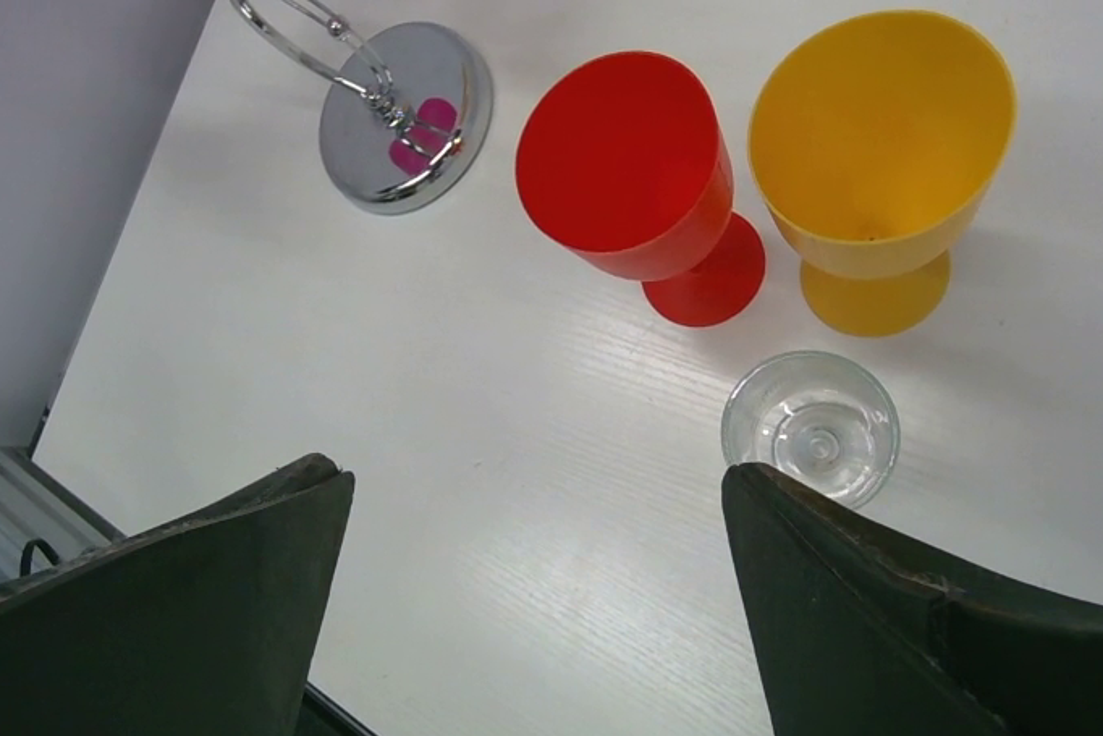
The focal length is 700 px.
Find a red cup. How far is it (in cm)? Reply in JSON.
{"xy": [620, 169], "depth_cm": 32.0}
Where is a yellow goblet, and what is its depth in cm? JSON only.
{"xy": [887, 104], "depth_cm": 27.1}
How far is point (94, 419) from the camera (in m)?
0.637
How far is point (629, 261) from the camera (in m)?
0.276
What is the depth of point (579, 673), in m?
0.414
